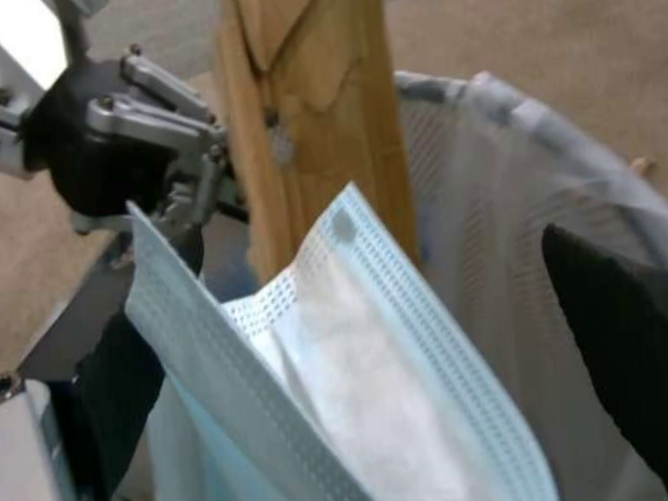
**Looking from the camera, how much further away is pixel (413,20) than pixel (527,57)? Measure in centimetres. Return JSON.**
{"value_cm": 15.5}

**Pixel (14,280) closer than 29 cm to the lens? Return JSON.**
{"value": false}

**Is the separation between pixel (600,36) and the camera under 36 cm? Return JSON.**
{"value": false}

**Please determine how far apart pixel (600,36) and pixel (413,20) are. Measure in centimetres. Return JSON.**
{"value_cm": 40.4}

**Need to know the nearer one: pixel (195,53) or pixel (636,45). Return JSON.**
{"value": "pixel (636,45)"}

